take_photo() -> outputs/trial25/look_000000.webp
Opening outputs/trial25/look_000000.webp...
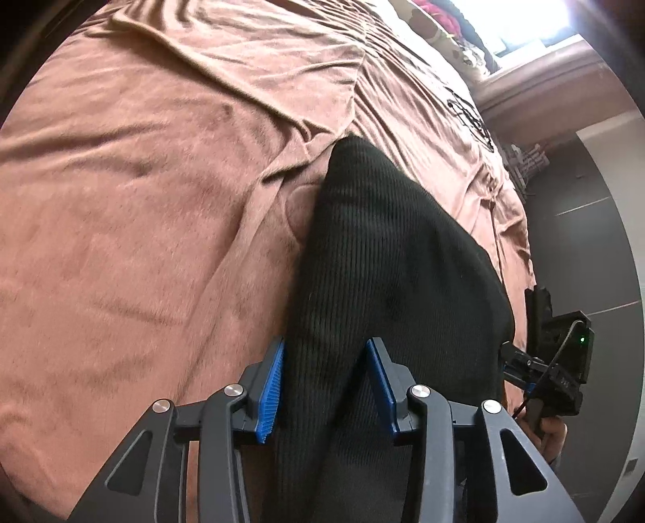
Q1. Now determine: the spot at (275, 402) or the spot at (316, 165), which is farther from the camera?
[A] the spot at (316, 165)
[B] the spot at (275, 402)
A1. A

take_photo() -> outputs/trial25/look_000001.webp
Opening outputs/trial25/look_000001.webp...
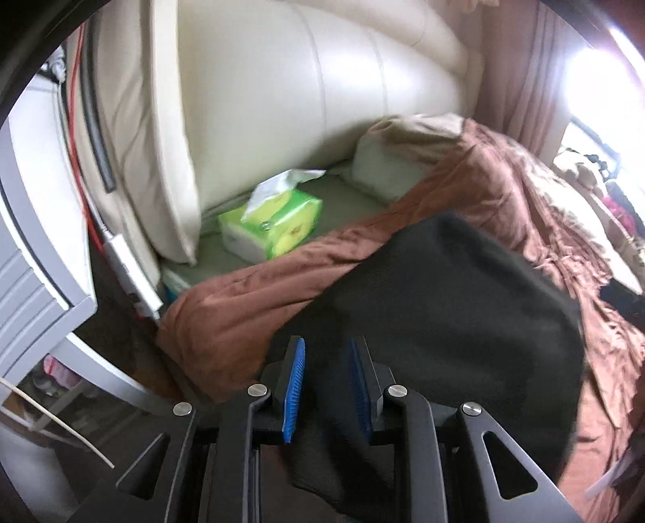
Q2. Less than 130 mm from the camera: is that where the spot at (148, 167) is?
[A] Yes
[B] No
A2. B

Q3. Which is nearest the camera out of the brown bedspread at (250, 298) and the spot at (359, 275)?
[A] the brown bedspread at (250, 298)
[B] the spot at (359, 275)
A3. B

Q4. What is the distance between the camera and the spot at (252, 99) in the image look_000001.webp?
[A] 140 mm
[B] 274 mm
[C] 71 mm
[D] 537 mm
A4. B

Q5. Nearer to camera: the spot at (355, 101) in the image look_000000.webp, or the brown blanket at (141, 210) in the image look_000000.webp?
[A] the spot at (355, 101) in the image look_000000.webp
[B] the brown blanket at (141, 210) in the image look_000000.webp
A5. B

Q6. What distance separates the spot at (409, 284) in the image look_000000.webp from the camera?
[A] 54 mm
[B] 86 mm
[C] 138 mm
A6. C

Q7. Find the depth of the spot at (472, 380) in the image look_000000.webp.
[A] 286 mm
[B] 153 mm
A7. B

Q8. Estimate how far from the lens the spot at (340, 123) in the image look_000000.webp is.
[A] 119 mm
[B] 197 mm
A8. B

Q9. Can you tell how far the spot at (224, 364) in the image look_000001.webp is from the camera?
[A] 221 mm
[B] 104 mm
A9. A

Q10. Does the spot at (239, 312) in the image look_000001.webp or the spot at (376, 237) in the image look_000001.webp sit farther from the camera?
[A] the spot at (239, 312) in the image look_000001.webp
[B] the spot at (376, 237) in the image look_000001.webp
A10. B

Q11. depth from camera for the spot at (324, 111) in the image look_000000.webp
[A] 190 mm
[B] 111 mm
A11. A

